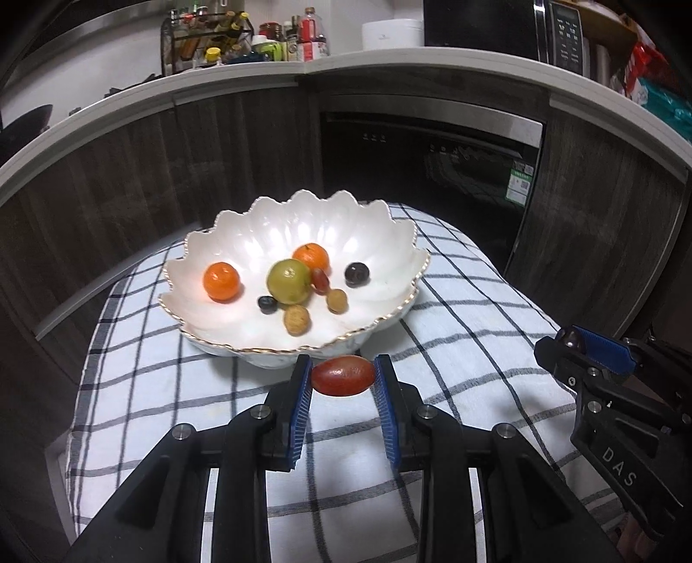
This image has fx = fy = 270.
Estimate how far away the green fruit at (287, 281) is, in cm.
27.6
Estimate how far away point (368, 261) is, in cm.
33.4
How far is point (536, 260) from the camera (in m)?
0.441
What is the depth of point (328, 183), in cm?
78.1
